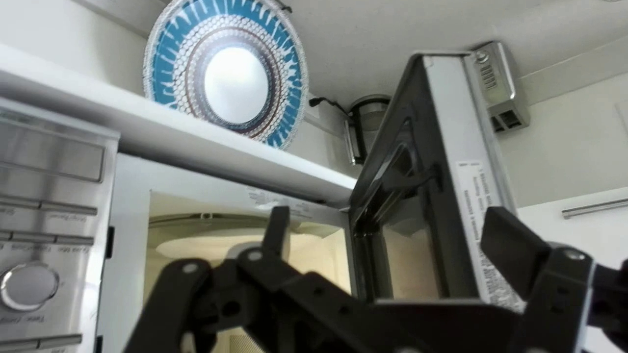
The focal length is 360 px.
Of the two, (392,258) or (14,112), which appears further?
(392,258)

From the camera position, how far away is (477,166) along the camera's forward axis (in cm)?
20.2

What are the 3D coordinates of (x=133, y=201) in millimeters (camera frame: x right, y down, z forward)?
(-159, 20, 312)

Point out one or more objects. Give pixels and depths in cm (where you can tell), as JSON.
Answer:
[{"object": "swung-out microwave door", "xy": [431, 196], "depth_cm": 22.1}, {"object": "toaster", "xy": [500, 88], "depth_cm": 94.3}, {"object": "kettle", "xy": [375, 115]}, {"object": "patterned plate", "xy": [228, 73], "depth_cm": 80.8}]

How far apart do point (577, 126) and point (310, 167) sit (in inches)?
37.61

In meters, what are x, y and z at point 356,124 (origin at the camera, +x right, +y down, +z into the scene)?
(0.139, -0.186, 1.248)

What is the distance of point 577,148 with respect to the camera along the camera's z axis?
102.4 cm

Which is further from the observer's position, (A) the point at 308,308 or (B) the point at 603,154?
(B) the point at 603,154

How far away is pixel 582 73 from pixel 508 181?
1143 millimetres

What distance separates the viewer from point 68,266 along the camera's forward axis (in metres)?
0.235

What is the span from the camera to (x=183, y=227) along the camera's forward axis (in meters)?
0.424

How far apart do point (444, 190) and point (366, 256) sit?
1.129ft

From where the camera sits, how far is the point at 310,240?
20.20 inches

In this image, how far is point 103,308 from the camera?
264mm

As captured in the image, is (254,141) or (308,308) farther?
(254,141)

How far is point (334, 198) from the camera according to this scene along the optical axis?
574 mm

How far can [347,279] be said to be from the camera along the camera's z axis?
542mm

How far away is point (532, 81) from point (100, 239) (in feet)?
4.131
